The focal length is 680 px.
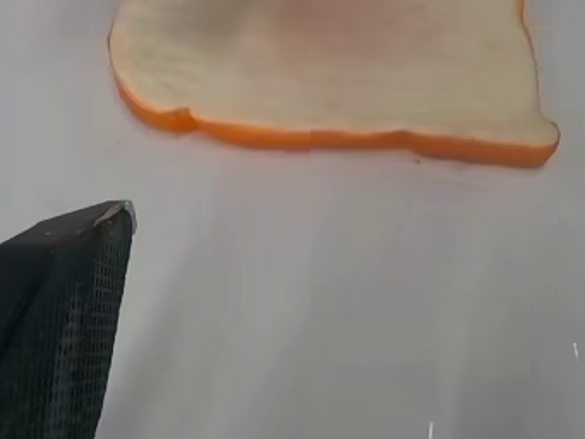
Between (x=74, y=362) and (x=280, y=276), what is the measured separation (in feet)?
0.328

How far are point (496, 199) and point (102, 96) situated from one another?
0.412ft

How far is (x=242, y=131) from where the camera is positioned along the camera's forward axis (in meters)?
0.193

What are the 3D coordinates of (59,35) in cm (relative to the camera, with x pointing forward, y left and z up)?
(23.3, 8.1, 6.4)

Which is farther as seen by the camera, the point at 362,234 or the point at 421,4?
the point at 421,4

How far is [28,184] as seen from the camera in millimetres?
198

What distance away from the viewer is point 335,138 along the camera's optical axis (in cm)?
19.0

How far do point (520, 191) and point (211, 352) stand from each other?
0.303ft

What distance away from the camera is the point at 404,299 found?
0.556 ft

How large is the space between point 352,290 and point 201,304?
0.125ft

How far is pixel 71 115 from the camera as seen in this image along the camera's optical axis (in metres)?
0.212

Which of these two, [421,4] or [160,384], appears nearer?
[160,384]

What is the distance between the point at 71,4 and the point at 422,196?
147 millimetres

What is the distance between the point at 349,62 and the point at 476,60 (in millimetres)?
38

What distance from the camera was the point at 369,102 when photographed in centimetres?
19.4

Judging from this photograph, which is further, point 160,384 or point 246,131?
point 246,131

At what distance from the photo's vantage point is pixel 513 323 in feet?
0.537

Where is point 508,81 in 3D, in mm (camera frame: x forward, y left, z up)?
(194, -63, 40)

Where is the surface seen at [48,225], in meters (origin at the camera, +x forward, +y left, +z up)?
(0.087, 0.031, -0.001)

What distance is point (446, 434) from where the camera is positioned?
0.152 m

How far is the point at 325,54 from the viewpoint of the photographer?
205 mm
